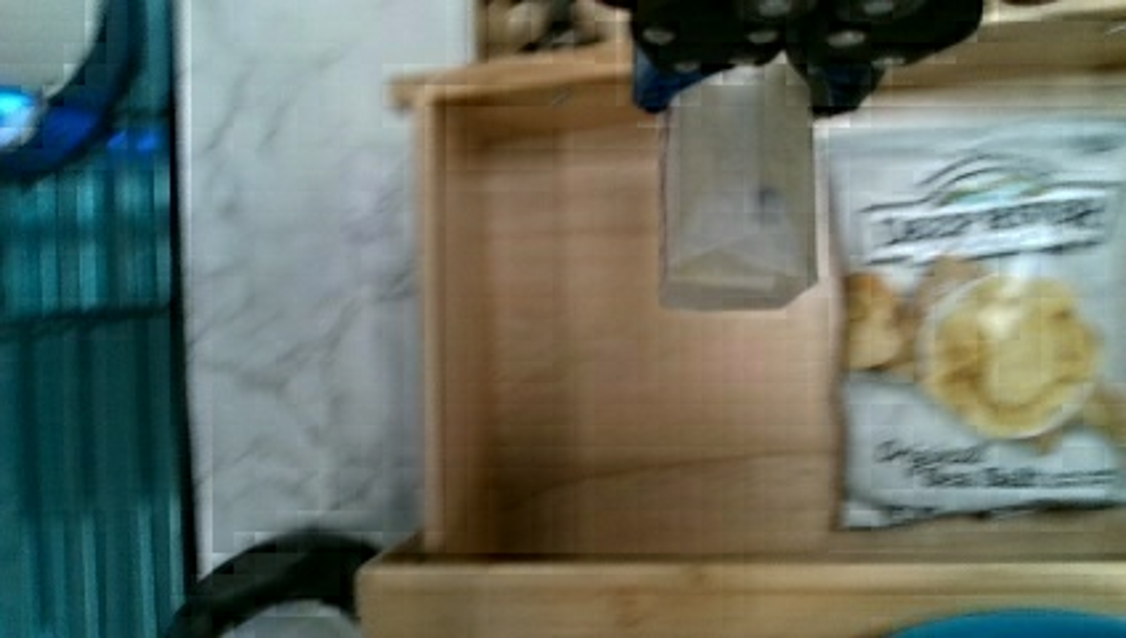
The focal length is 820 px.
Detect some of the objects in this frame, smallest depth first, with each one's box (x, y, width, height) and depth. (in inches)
white chip bag: [826, 114, 300, 415]; 14.1 in
wooden drawer: [359, 3, 767, 635]; 16.9 in
black round object: [165, 529, 215, 109]; 18.4 in

